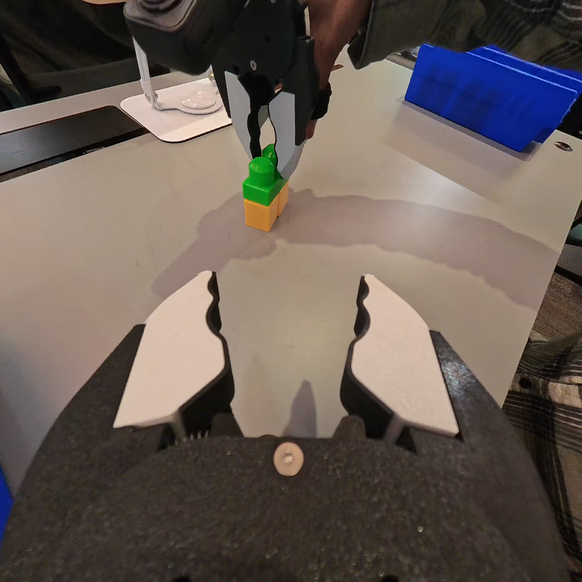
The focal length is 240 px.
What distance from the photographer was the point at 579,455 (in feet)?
0.738

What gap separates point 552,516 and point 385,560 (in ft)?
1.126

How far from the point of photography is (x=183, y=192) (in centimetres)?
33.0

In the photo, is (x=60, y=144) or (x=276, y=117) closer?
(x=276, y=117)

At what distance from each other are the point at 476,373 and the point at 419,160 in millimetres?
365

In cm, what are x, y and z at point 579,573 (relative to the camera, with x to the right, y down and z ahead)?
(24.9, 24.4, 21.1)

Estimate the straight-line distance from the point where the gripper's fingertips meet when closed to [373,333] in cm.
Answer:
6.9

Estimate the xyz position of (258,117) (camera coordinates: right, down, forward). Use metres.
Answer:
(-0.033, -0.178, 0.250)

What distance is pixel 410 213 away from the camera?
0.352 metres

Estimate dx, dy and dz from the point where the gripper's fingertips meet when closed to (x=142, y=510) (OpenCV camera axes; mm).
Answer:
(-25, 48, -102)

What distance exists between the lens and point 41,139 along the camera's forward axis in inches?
14.02

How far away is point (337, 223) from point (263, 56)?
0.616ft

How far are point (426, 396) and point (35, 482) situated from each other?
0.090m

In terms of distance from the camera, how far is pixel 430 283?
289 mm

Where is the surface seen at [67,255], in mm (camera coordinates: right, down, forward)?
(-239, -37, 261)

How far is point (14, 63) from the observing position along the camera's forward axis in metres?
0.662

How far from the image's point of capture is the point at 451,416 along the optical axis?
0.202ft

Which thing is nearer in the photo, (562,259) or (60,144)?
(60,144)

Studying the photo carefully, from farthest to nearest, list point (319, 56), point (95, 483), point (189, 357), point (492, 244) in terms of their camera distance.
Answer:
1. point (492, 244)
2. point (319, 56)
3. point (189, 357)
4. point (95, 483)

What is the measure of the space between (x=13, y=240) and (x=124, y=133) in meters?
0.231

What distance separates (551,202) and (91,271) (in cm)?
66.4

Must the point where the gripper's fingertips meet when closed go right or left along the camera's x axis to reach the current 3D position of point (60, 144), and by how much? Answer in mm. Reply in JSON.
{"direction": "left", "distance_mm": 335}

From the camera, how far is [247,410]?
0.203 metres

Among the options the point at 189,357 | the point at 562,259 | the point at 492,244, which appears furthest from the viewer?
the point at 562,259

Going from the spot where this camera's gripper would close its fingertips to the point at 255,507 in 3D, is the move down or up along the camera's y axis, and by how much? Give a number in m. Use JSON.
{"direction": "down", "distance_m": 0.048}

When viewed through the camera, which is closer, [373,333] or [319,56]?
[373,333]

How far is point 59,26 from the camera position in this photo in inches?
27.72
